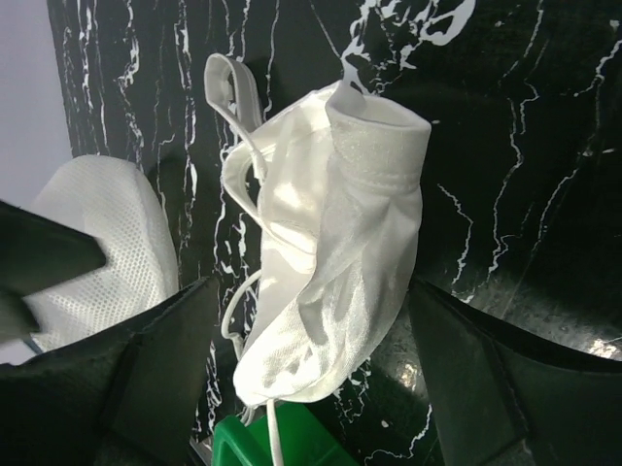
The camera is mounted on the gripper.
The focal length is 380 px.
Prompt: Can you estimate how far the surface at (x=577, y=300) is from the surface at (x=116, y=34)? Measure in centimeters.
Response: 40.4 centimeters or so.

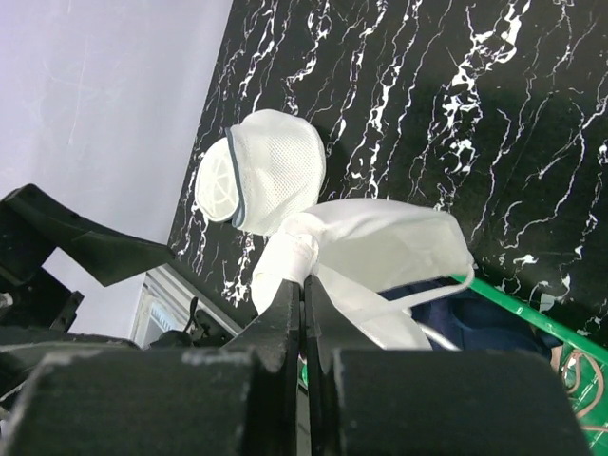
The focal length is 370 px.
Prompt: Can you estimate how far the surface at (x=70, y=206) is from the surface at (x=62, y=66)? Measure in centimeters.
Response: 24.4 centimeters or so.

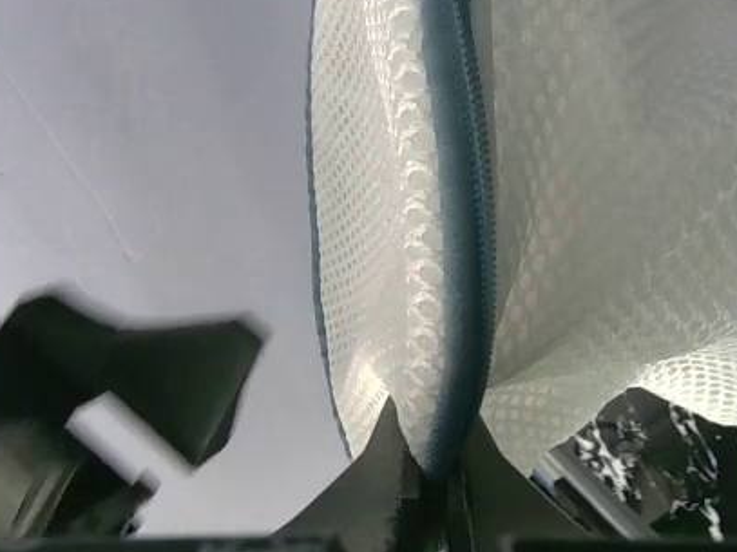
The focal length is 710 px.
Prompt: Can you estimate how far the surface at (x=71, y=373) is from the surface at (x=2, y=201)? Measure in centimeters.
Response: 30.1 centimeters or so.

